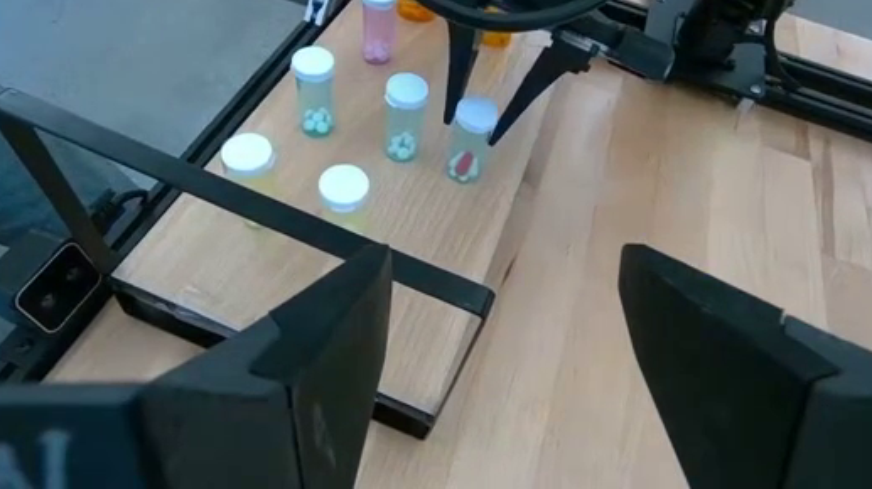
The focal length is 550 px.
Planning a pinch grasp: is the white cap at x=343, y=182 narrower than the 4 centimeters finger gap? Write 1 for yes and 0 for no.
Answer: 1
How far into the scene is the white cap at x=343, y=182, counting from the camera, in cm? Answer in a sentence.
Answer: The camera is 29 centimeters from the white cap at x=343, y=182.
